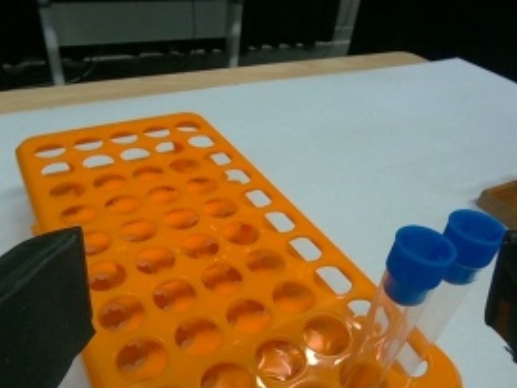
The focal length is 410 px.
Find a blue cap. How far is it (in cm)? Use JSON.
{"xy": [421, 257], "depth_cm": 10.9}
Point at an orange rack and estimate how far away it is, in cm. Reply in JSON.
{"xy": [230, 293], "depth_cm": 17.7}
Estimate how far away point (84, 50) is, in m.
2.02
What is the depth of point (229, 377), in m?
0.15
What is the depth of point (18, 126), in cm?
35.4
